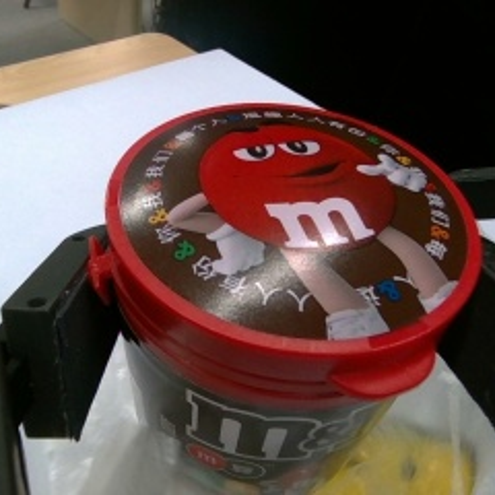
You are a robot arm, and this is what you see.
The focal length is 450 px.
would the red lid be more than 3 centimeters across yes
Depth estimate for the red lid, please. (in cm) around 7.8 centimeters
